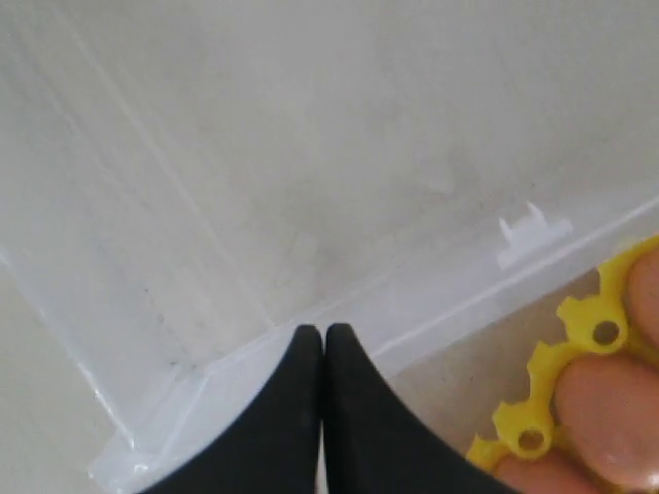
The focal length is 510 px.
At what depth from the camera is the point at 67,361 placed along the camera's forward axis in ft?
0.78

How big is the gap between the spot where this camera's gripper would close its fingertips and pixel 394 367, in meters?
0.12

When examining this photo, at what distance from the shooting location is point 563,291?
216 mm

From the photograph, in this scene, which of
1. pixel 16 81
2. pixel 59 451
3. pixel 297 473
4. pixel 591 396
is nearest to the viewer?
pixel 297 473

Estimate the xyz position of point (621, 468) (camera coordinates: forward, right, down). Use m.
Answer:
(0.175, 0.100, 0.083)

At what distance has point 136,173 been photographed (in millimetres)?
217

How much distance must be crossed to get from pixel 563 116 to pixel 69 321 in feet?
0.76

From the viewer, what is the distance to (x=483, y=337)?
0.23 meters

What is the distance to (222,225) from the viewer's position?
8.72 inches

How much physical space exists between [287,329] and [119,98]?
12.3 cm

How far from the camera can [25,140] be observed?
216mm

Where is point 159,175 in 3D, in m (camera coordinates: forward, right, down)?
(0.218, -0.072, -0.021)

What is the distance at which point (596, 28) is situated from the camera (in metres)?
0.20

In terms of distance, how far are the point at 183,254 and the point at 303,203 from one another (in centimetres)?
5.8

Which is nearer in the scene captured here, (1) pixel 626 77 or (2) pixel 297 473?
(2) pixel 297 473

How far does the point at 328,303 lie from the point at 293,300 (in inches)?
0.63

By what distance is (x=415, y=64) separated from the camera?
202 mm

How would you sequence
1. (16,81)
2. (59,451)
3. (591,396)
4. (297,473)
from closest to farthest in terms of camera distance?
(297,473) → (591,396) → (16,81) → (59,451)

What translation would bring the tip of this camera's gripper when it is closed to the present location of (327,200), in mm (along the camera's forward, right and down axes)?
(98, 1, -43)

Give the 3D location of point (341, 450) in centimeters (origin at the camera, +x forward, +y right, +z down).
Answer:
(7.8, 0.2, 3.4)

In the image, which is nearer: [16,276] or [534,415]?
[534,415]

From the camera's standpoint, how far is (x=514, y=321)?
0.730ft

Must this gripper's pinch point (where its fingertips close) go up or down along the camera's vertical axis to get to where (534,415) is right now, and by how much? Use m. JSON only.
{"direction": "down", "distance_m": 0.040}

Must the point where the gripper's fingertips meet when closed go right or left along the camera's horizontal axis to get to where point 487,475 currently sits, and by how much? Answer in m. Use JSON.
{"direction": "right", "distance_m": 0.021}

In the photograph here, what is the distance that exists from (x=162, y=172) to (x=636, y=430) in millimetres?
201

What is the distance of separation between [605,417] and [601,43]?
138mm
